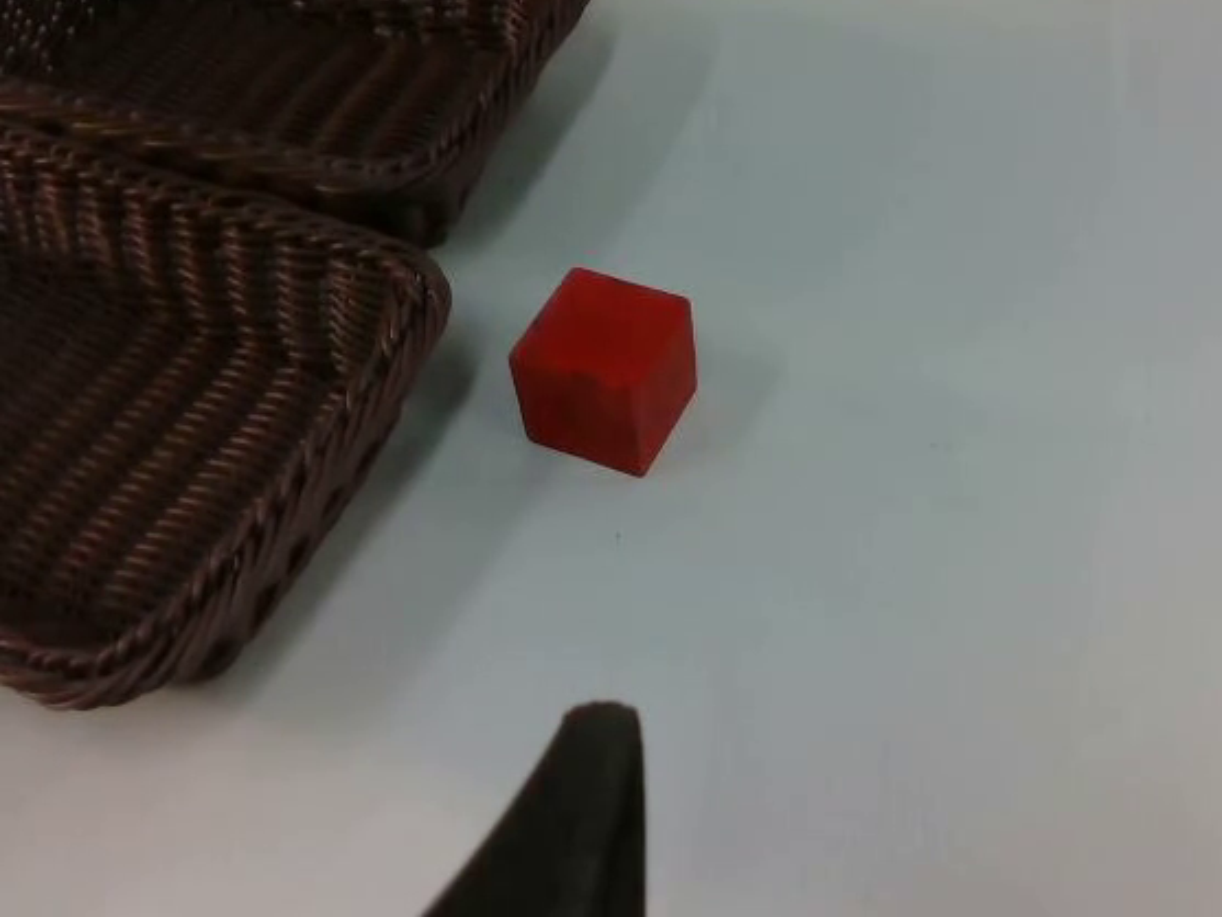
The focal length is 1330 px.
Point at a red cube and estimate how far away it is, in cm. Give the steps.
Position in the image: (606, 356)
Edges: (575, 455), (632, 283)
Apparent size = sqrt((632 - 575)**2 + (455 - 283)**2) = 181 px
Physical size ~ 6.7 cm
Depth = focal length * physical size / apparent size = 1330 * 6.7 / 181 = 49.2 cm
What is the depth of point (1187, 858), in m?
0.390
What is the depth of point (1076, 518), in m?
0.468
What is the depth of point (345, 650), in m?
0.448
